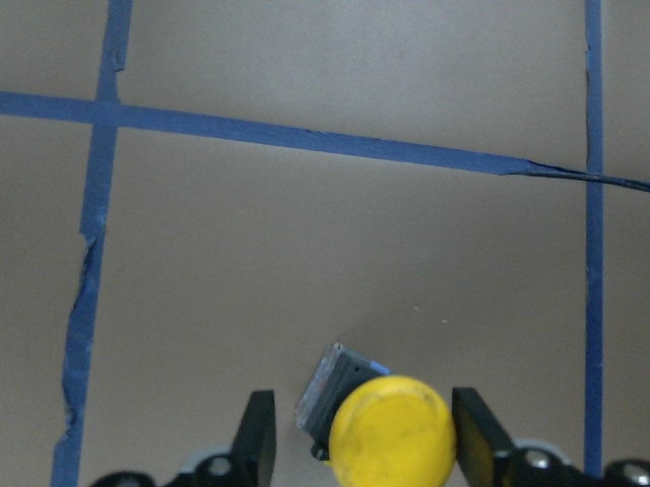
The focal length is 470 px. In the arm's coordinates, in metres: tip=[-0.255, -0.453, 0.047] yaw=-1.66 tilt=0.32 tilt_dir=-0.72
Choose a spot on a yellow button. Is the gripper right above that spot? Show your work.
Yellow button: pixel (391, 435)
Where the gripper would land: (361, 413)
Gap right in the picture ≈ 0.002 m
Gap up in the picture ≈ -0.001 m
Picture right, in the arm's axes = (cos(yaw), sin(yaw)) = (cos(-1.66), sin(-1.66)) = (-0.089, -0.996)
Picture up, in the arm's axes = (-sin(yaw), cos(yaw)) = (0.996, -0.089)
Move = gap right · picture right + gap up · picture up = 0.002 · (-0.089, -0.996) + (-0.001) · (0.996, -0.089) = (-0.001, -0.002) m
Target = tip + move = (-0.255, -0.453) + (-0.001, -0.002) = (-0.256, -0.455) m
Length of the move = √((-0.001)² + (-0.002)²) = 0.002 m
Lined up (within 0.02 m)? 0.002 < 0.02, so yes
